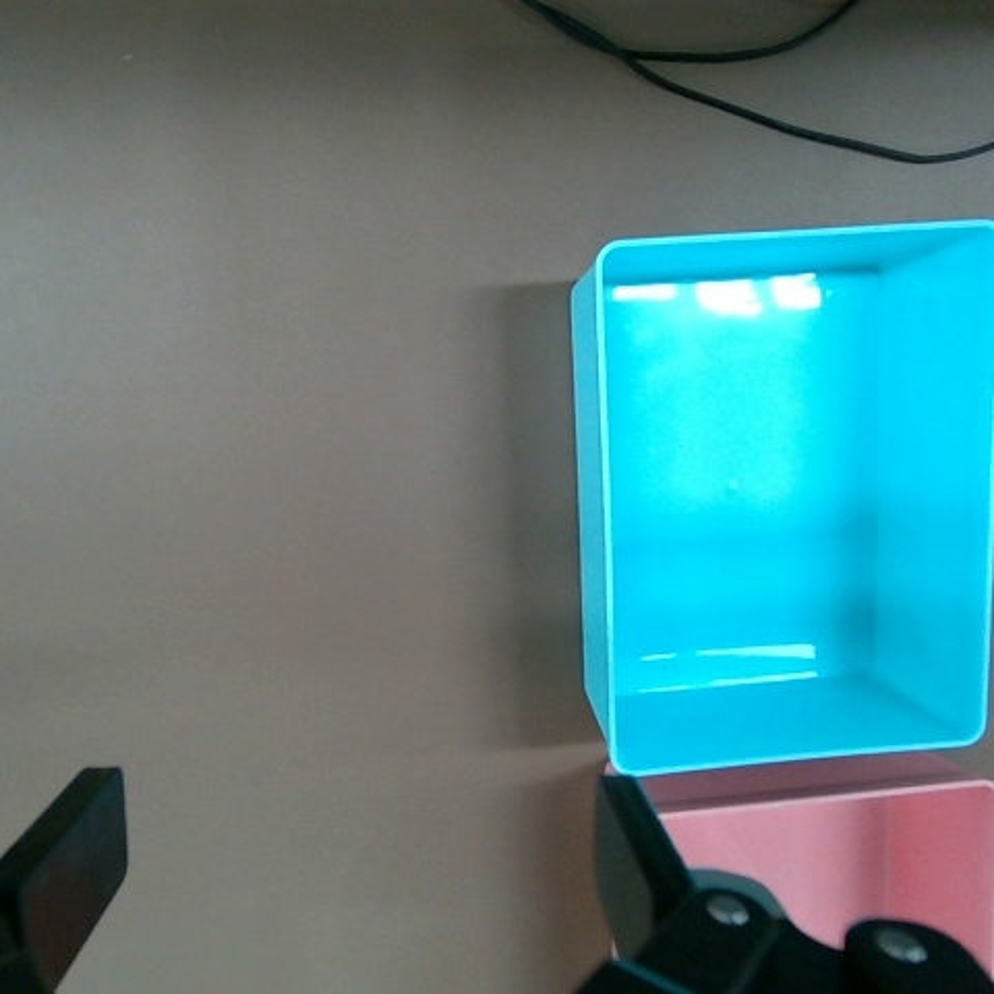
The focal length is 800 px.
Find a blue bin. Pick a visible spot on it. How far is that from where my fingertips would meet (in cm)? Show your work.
Where the fingertips would meet: at (366, 792), depth ≈ 16.4 cm
Blue bin: at (790, 388), depth ≈ 56.1 cm
Forward = object depth - fingertip depth = 56.1 - 16.4 = 39.7 cm
Right of the fingertips ≈ 27.2 cm
Down from the fingertips ≈ -13.9 cm
Distance = √(forward² + right² + down²) = √(39.7² + 27.2² + (-13.9)²) = 50.1 cm
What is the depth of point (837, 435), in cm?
56.7
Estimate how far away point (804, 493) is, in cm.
57.2
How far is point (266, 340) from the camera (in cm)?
53.5
